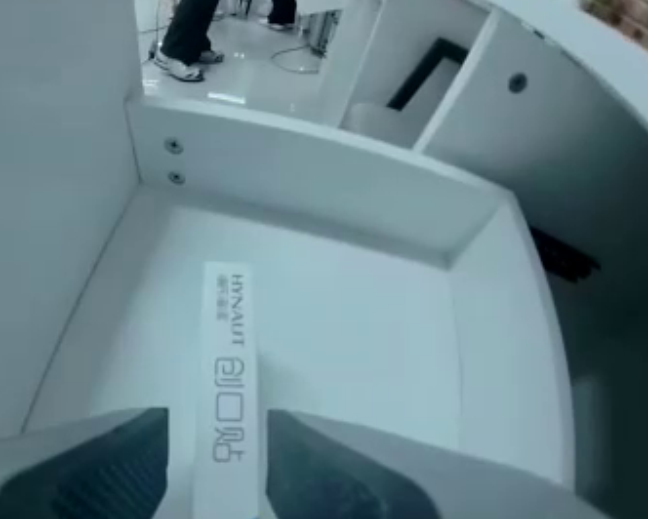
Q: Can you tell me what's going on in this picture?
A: A gripper with two dark fingertips is reaching into a white compartment toward a slim white box with printed writing, while someone's legs and shoes show in the background.
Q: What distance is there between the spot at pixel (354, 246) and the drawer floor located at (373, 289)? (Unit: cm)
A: Around 4.0 cm.
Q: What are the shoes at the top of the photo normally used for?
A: Protecting the feet while walking.
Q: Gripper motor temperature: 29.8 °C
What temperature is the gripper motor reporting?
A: 29.8 °C
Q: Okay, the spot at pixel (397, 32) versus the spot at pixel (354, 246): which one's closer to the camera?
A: The spot at pixel (354, 246) is in front.
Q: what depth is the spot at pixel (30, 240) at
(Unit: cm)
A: It's roughly 9.7 cm from the lens.
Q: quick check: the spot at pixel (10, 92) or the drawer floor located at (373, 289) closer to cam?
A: It looks like the spot at pixel (10, 92) is nearer.
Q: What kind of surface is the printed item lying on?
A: It lies on the smooth white bottom of an open compartment.
